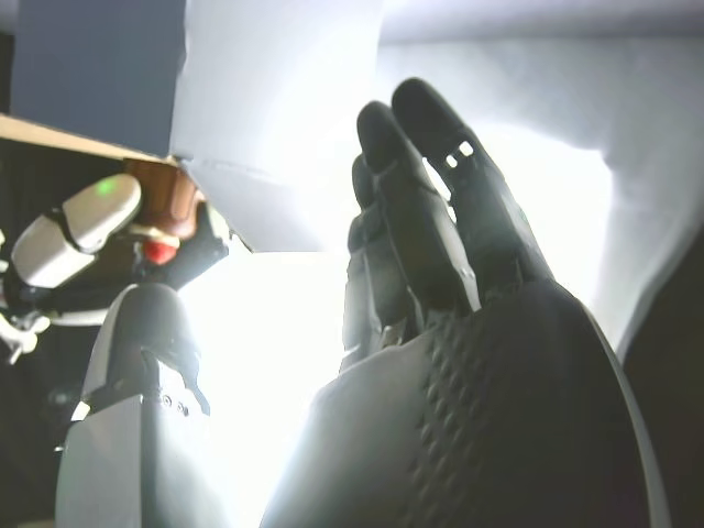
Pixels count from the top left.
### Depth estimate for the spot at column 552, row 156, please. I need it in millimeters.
Maybe 298 mm.

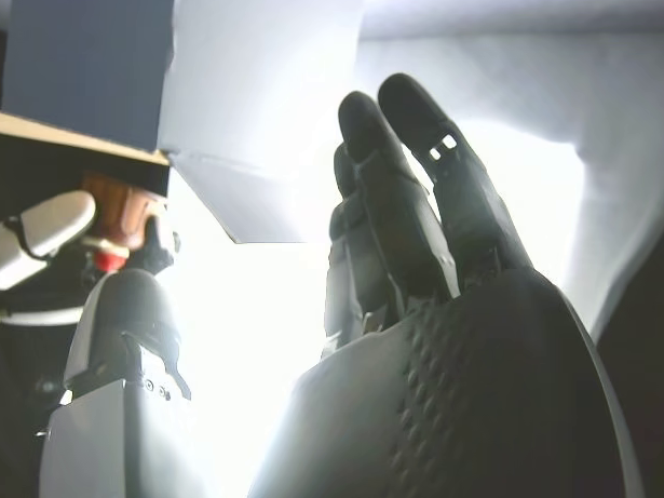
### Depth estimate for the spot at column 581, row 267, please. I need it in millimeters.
Maybe 271 mm.

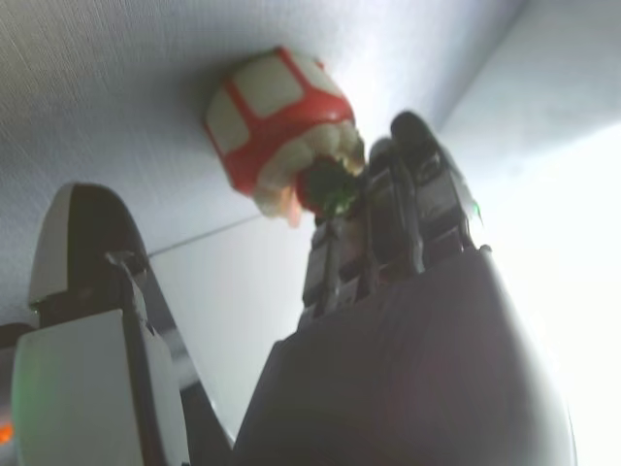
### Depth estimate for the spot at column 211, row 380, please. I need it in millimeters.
Maybe 184 mm.

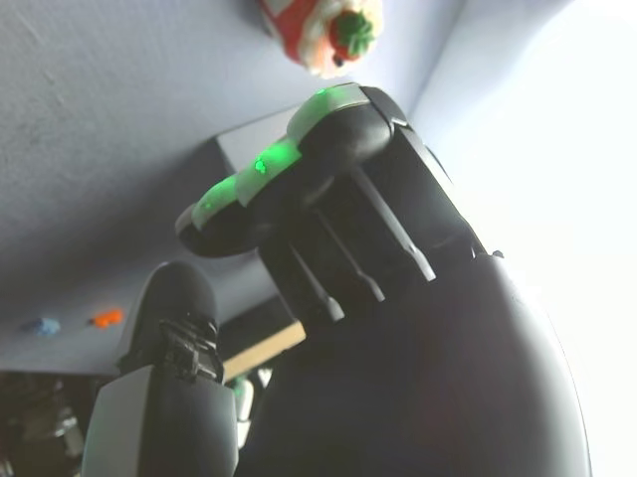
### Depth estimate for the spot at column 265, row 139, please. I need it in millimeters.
Maybe 287 mm.

